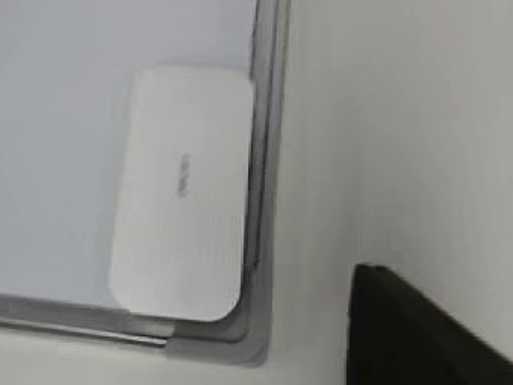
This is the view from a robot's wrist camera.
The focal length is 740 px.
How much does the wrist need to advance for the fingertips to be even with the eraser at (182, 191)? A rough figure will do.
23 centimeters

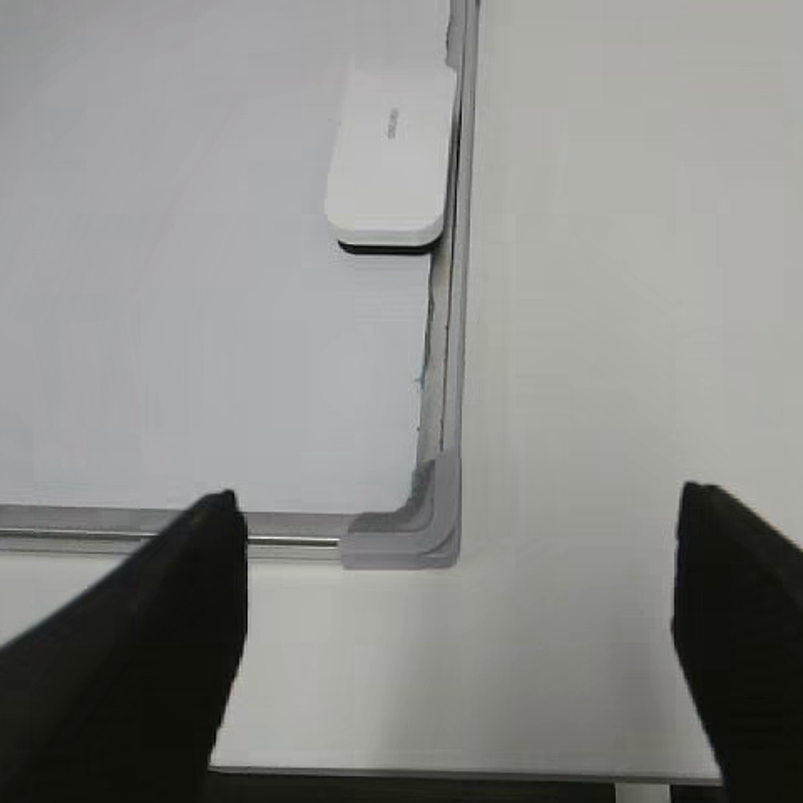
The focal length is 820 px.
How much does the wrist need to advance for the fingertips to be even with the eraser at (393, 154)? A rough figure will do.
36 centimeters

